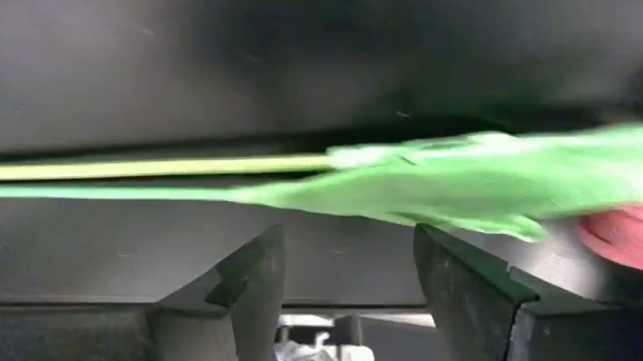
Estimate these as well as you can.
The spot at pixel (x=59, y=173) sits 111 mm from the camera.
The spot at pixel (x=59, y=173) lies at a distance from the spot at pixel (x=461, y=308) of about 128 mm.
Measured from the camera, the farther of the spot at pixel (x=111, y=94) and the spot at pixel (x=461, y=308) is the spot at pixel (x=111, y=94).
The distance from the camera to the spot at pixel (x=552, y=42) is 91 mm.
